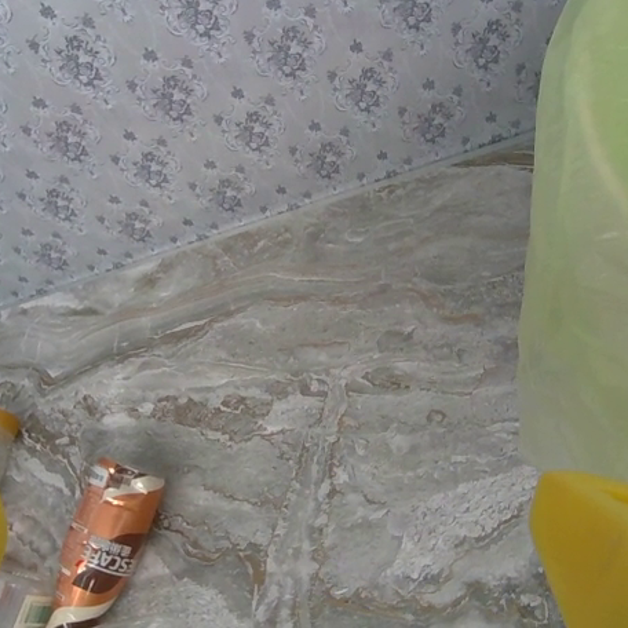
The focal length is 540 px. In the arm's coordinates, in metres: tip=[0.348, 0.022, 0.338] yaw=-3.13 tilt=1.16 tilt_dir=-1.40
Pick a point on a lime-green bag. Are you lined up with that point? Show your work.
Lime-green bag: pixel (610, 317)
Where the gripper would land, going straight down: below the picture
Gap right in the picture ≈ 0.074 m
Gap up in the picture ≈ 0.043 m
Picture right, in the arm's axes = (cos(yaw), sin(yaw)) = (cos(-3.13), sin(-3.13)) = (-1.000, -0.012)
Picture up, in the arm's axes = (-sin(yaw), cos(yaw)) = (0.012, -1.000)
Move = gap right × picture right + gap up × picture up = 0.074 × (-1.000, -0.012) + 0.043 × (0.012, -1.000) = (-0.073, -0.044) m
New position = tip + move = (0.348, 0.022) + (-0.073, -0.044) = (0.275, -0.022) m
Distance to move = √((-0.073)² + (-0.044)²) = 0.085 m
Lined up (within 0.02 m)? 0.085 ≥ 0.02, so no
